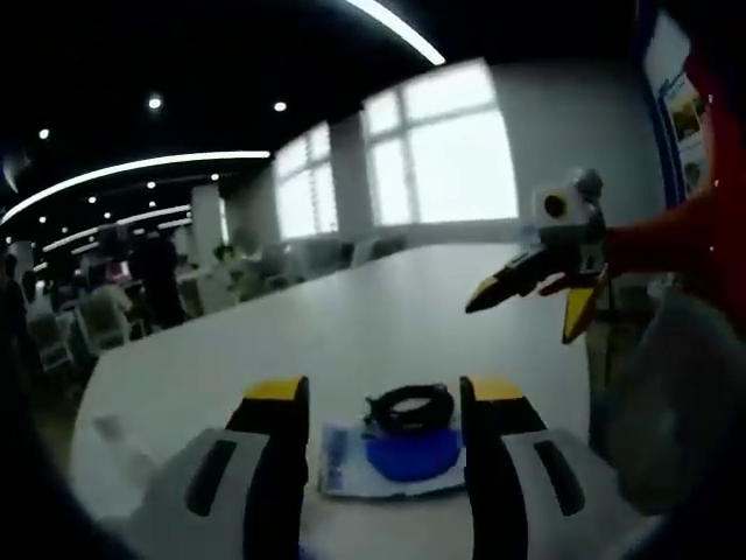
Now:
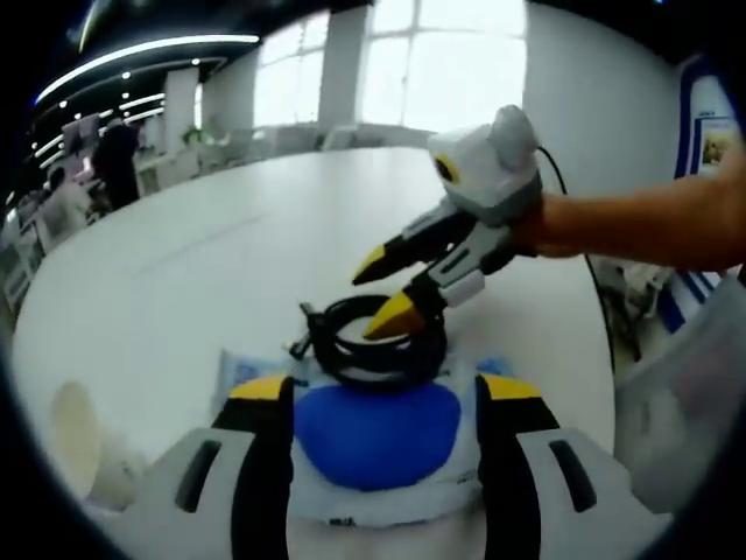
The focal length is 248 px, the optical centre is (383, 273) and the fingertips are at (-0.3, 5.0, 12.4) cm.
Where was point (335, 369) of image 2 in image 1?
[390, 427]
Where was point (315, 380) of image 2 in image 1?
[378, 435]
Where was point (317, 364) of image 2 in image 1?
[379, 427]
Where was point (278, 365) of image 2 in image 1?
[358, 427]
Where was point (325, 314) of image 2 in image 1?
[382, 399]
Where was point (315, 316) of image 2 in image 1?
[375, 402]
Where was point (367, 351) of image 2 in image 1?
[408, 414]
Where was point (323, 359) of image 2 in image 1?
[382, 424]
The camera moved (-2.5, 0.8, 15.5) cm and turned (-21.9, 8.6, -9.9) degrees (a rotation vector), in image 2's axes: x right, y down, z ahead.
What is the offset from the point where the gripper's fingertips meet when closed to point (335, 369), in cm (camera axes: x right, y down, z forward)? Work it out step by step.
Match in image 1: (390, 427)
Lens distortion: too large to triangulate
Estimated depth ~ 15.8 cm
Right of the camera ~ -3.3 cm
Down from the camera ~ 6.5 cm
From the fingertips = (right, down, depth) - fingertips = (-3.3, 6.5, 15.8) - (-0.3, 5.0, 12.4) = (-3.0, 1.5, 3.4) cm
Between the fingers? no
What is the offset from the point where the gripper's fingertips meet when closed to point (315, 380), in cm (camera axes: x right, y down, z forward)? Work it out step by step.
Match in image 1: (378, 435)
Lens distortion: too large to triangulate
Estimated depth ~ 15.5 cm
Right of the camera ~ -4.7 cm
Down from the camera ~ 7.4 cm
From the fingertips = (right, down, depth) - fingertips = (-4.7, 7.4, 15.5) - (-0.3, 5.0, 12.4) = (-4.4, 2.4, 3.1) cm
Between the fingers? no
